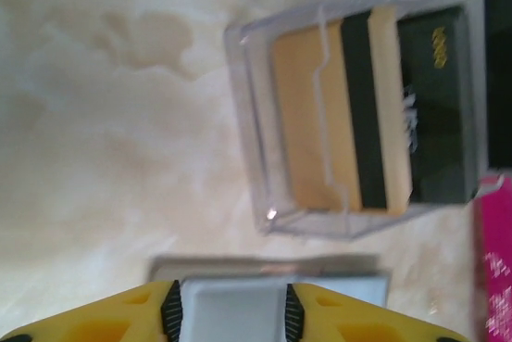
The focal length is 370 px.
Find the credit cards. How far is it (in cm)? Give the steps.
Position in the image: (376, 107)
Edges: (333, 22), (350, 209)
Size in the image = sqrt((350 - 333)^2 + (209 - 22)^2) = 188 px
Real size: about 8.7 cm
Depth = focal length * real size / size in the image = 370 * 8.7 / 188 = 17.1 cm
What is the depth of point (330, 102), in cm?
17.0
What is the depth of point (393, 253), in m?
0.252
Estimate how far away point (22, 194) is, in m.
0.136
